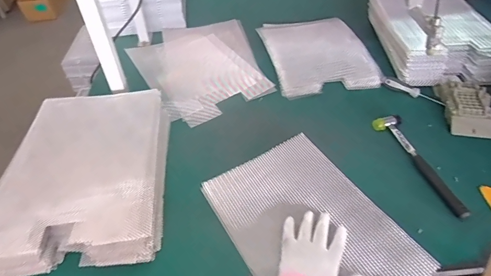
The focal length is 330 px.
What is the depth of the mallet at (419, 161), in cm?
66.8
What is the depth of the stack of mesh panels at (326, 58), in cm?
95.8
